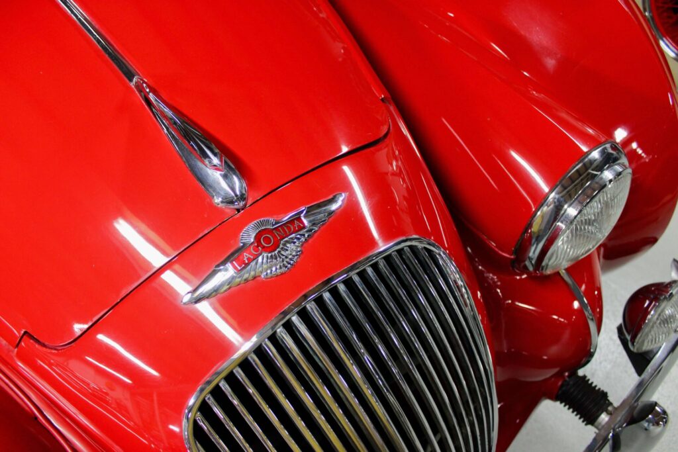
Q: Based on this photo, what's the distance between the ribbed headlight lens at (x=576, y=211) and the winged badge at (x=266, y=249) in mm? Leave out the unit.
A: 383
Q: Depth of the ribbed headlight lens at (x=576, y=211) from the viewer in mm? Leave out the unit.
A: 1131
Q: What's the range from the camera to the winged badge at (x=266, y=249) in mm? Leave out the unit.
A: 1009
